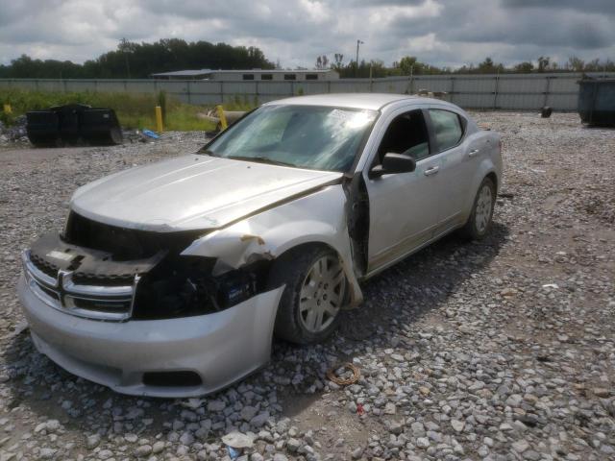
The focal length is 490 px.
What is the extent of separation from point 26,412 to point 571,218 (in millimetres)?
6366

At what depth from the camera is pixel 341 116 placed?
414 centimetres

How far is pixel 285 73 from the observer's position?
55.7 meters

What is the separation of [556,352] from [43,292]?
341cm

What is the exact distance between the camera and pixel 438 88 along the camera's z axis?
1168 inches

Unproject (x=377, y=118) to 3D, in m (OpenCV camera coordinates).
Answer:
(0.57, -0.91, 4.03)

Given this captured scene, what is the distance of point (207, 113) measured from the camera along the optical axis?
23172 mm

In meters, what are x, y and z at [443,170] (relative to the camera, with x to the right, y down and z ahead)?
(1.27, -0.56, 4.61)

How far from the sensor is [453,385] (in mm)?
3068

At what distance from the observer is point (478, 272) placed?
4.88m

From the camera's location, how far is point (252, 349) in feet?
9.36

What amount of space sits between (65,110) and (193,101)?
66.0 ft

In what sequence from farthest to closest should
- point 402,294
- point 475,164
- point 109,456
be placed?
point 475,164
point 402,294
point 109,456

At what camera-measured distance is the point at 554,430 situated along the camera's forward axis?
2699mm

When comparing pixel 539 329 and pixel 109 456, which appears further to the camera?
pixel 539 329

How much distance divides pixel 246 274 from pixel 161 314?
1.66 ft

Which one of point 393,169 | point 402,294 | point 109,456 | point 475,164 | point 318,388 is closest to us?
point 109,456

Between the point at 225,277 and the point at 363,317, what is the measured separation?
156cm

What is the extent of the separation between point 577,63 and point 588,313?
35.0 metres

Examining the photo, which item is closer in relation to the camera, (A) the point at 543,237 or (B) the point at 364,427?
(B) the point at 364,427

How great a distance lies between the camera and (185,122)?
19156 millimetres

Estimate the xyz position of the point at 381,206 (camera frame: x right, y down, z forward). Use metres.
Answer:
(0.56, -0.18, 3.78)

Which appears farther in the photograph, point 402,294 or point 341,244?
point 402,294
